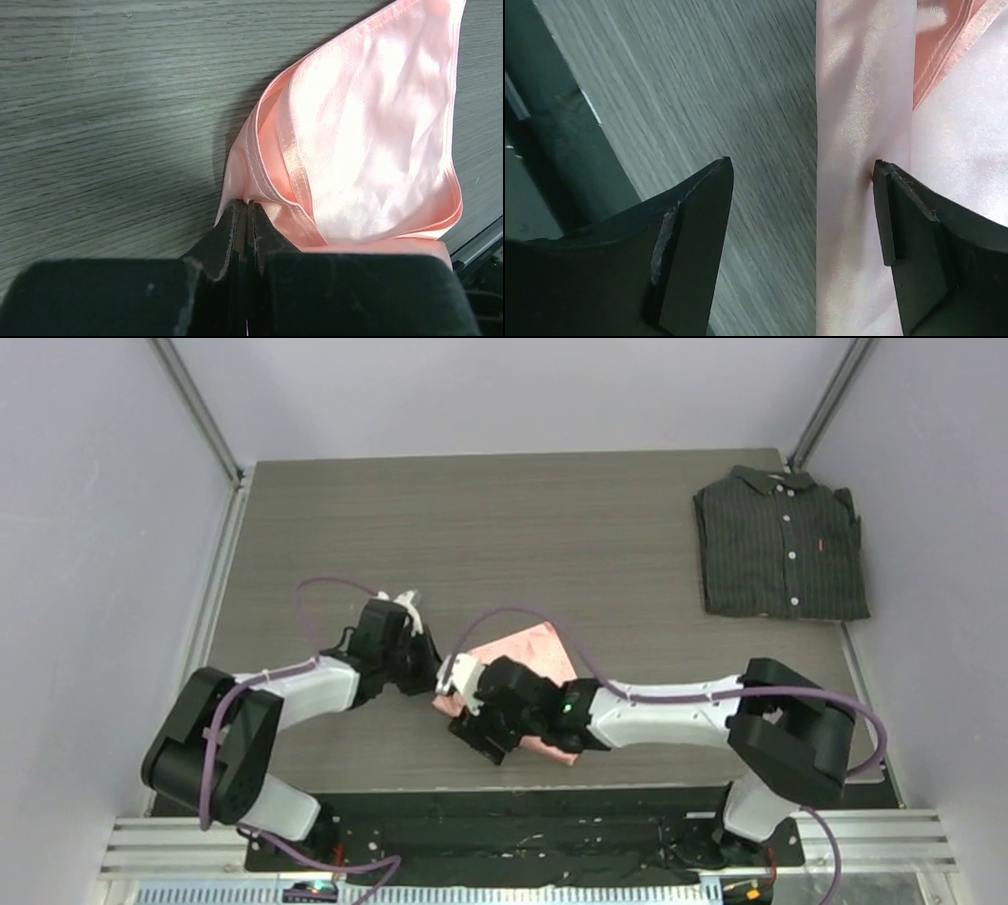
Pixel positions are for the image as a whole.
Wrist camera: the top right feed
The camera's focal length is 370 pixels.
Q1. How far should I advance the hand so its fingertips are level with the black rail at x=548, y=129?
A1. Approximately 0.039 m.

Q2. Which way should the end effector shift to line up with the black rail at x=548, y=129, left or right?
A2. Left.

